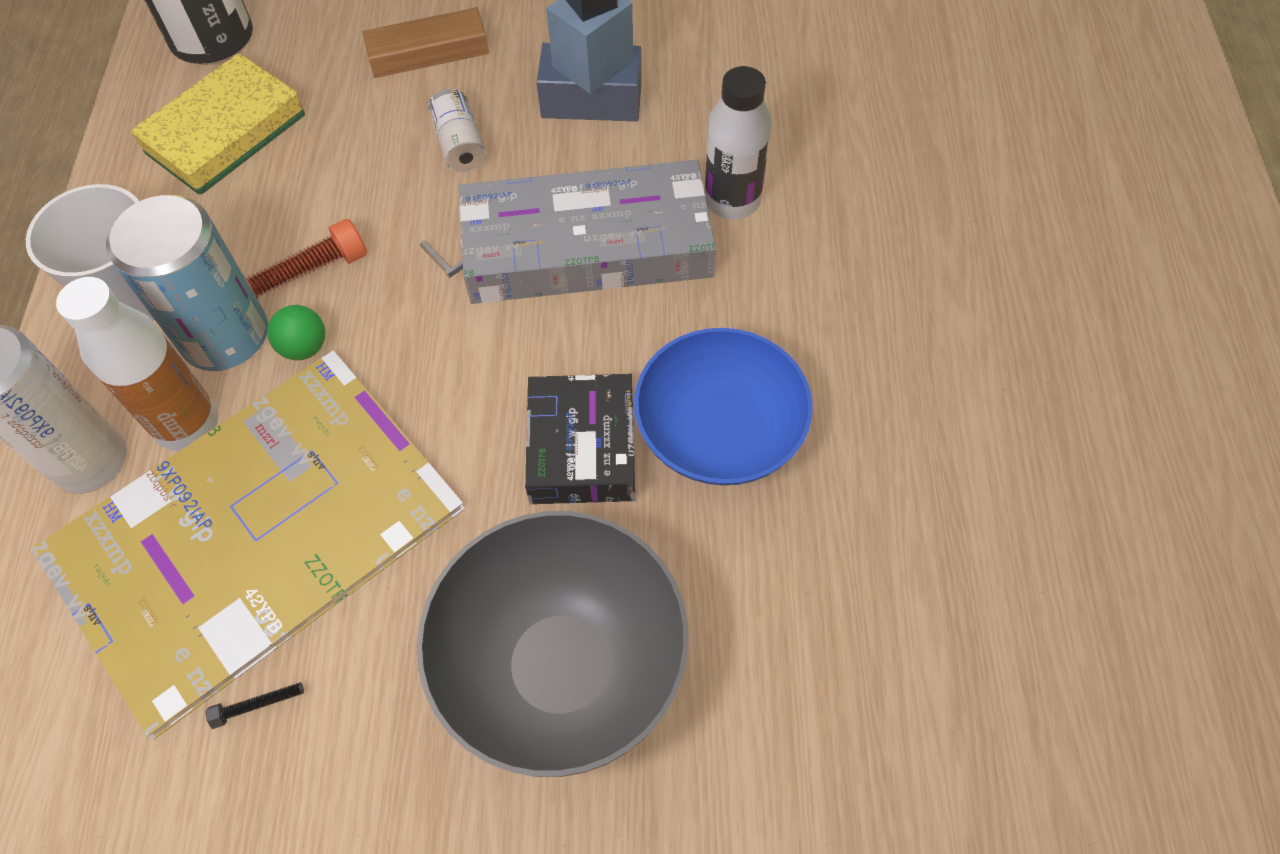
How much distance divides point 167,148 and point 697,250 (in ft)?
1.409

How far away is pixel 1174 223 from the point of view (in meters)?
0.813

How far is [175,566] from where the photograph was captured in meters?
0.678

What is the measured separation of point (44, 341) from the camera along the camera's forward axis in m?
0.774

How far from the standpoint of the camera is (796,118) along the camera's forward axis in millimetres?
869

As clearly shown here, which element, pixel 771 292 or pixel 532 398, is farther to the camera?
pixel 771 292

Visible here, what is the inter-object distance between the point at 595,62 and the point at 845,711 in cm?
51.0

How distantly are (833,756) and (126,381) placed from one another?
1.604 ft

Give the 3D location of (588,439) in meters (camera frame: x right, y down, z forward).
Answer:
(-0.034, 0.008, 0.697)

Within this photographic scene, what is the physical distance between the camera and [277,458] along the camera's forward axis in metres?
0.715

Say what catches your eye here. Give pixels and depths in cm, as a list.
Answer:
- bowl (552,643): 65.7 cm
- book (243,540): 68.6 cm

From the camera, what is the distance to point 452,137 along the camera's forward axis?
32.33 inches

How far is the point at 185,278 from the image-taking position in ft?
2.185

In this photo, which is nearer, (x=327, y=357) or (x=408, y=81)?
(x=327, y=357)

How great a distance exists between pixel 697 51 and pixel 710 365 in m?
0.325

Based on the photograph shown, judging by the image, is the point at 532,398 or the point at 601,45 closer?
the point at 532,398

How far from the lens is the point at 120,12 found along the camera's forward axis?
82.77 inches

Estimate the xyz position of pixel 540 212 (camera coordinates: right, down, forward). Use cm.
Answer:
(-7.4, -16.0, 78.1)
